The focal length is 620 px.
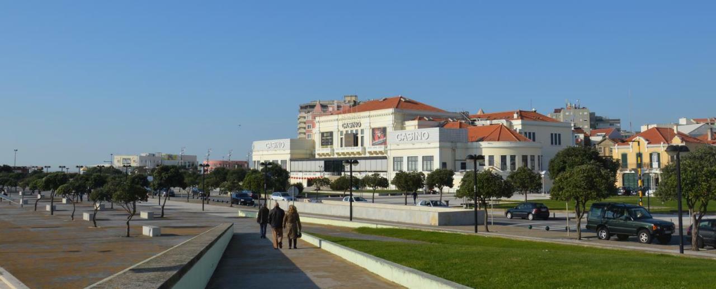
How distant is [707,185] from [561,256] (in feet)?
43.6

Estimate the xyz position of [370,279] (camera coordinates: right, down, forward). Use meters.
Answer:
(0.25, 2.85, 13.20)

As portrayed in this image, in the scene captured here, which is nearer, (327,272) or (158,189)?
(327,272)

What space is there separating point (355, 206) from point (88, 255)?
25557 mm

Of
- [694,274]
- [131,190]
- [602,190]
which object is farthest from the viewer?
[131,190]

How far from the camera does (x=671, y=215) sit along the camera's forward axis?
44531 mm

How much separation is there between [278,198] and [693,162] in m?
45.5

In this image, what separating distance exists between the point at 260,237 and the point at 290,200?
32.7m

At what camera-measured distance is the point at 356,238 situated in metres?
28.0

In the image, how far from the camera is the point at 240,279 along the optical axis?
43.9 feet

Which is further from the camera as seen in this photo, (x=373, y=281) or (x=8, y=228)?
(x=8, y=228)

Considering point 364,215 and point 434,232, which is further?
point 364,215

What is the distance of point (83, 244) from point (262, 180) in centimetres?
3959

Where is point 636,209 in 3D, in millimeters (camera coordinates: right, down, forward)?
(13052, 3024, 29203)

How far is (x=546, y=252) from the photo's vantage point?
1747 centimetres

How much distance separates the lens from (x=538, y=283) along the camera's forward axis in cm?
1084

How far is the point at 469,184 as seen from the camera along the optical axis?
119 feet

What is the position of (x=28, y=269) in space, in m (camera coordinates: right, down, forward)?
(-10.62, 4.03, 20.12)

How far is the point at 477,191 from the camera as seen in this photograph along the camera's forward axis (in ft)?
117

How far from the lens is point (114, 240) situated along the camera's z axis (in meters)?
32.2

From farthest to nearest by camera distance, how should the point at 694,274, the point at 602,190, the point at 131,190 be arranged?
the point at 131,190, the point at 602,190, the point at 694,274

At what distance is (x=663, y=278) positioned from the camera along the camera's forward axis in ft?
35.8

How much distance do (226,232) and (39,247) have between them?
11489 mm
